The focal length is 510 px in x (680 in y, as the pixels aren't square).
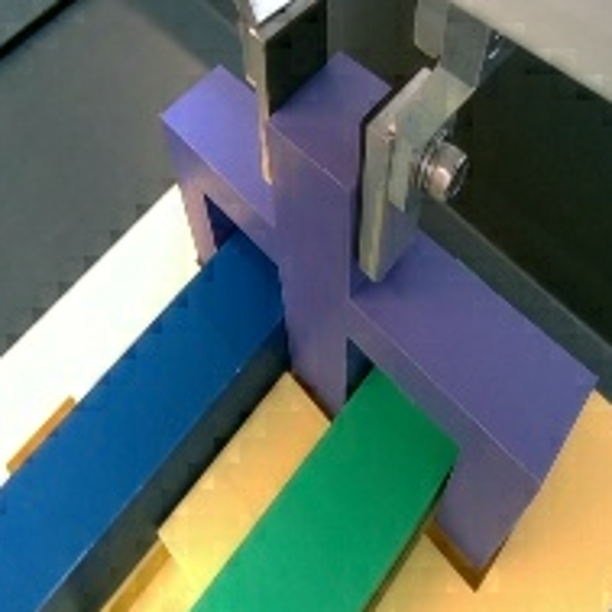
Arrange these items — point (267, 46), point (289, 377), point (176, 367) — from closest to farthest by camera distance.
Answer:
point (267, 46), point (176, 367), point (289, 377)

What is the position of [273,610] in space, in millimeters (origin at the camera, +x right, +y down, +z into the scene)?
(-10, 71, 156)

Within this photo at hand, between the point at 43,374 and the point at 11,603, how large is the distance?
8.2 centimetres

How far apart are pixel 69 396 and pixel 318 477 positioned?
11.7cm

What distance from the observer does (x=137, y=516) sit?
0.178 meters

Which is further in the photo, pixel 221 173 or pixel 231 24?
pixel 231 24

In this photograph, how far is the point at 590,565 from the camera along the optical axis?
0.177 meters

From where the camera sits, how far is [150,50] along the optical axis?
38.2 centimetres

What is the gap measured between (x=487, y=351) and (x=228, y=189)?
0.312 feet

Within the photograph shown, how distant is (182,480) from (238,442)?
2.4 cm

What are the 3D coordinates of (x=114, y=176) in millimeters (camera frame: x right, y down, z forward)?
(-127, -65, 336)

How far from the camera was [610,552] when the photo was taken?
17.8cm

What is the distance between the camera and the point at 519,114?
0.830 feet

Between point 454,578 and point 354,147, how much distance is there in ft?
0.397

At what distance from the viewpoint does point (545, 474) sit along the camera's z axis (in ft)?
0.417

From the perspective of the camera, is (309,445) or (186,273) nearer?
(309,445)

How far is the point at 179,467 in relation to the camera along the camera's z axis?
0.610 ft

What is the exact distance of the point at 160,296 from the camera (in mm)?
234

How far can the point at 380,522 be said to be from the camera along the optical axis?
0.534 feet

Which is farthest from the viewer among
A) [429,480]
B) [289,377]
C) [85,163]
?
[85,163]

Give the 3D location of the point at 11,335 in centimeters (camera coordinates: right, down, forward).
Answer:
(-17.2, 1.3, 29.4)

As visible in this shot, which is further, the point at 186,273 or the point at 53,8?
the point at 53,8

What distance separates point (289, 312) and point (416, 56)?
16.0 centimetres
